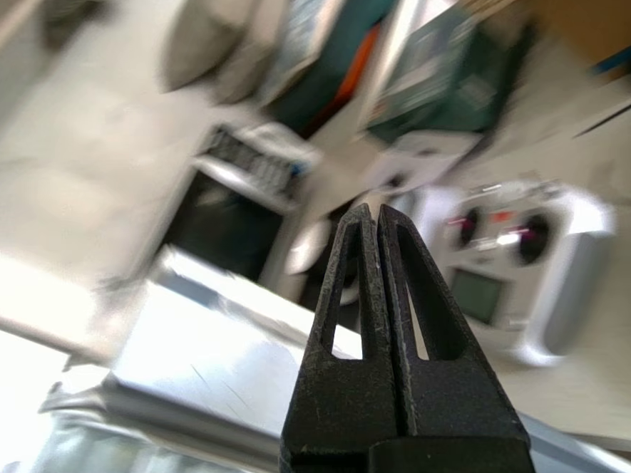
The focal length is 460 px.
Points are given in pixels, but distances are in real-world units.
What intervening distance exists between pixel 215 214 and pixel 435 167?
0.54m

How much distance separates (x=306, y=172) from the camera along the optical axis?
1.23 metres

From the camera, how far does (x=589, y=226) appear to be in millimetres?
418

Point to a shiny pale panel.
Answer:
[199, 346]

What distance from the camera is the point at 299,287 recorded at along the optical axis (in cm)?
90.8

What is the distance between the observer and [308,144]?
1.35 m

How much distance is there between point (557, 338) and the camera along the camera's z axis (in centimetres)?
41.3

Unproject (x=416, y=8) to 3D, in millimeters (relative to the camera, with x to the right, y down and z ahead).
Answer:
(290, -657, 1308)

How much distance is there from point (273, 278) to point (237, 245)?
10.9 centimetres

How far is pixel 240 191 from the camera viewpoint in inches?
42.59

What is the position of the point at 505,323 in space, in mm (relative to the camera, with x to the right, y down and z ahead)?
(179, 82, 430)

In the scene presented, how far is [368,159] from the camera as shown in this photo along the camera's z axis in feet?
3.17

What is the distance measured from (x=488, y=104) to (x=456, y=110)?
5.0 centimetres

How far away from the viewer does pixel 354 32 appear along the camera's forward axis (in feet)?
4.23
